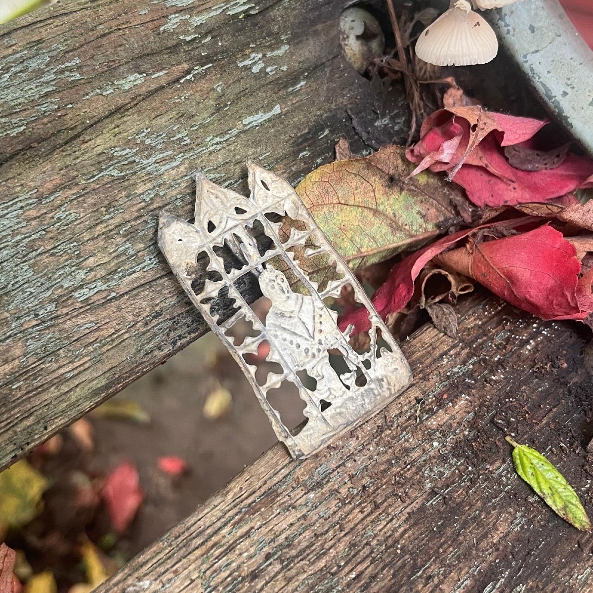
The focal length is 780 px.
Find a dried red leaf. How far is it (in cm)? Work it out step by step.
Position in the image: (398, 284)
Opposite edges: (341, 330), (478, 227)
Apparent span = sqrt((478 - 341)^2 + (330 - 227)^2) = 171 px
True span ≈ 4.4 cm
Depth = focal length * true span / apparent span = 780 * 4.4 / 171 = 20.1 cm
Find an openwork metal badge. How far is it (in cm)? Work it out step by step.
Position in the image: (291, 309)
Opposite edges: (198, 176), (360, 420)
Apparent span = sqrt((360 - 198)^2 + (420 - 176)^2) = 293 px
True span ≈ 7.2 cm
Depth = focal length * true span / apparent span = 780 * 7.2 / 293 = 19.2 cm
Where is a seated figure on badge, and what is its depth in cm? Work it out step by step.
Position in the image: (304, 334)
Opposite edges: (264, 271), (341, 389)
Apparent span = sqrt((341 - 264)^2 + (389 - 271)^2) = 141 px
True span ≈ 3.4 cm
Depth = focal length * true span / apparent span = 780 * 3.4 / 141 = 18.8 cm
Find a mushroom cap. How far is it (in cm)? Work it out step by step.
Position in the image: (457, 39)
Opposite edges: (415, 43), (495, 36)
Apparent span = sqrt((495 - 415)^2 + (43 - 36)^2) = 80 px
True span ≈ 1.9 cm
Depth = focal length * true span / apparent span = 780 * 1.9 / 80 = 18.5 cm
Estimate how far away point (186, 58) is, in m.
0.19
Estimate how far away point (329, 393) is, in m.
0.18
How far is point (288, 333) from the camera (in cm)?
18.8
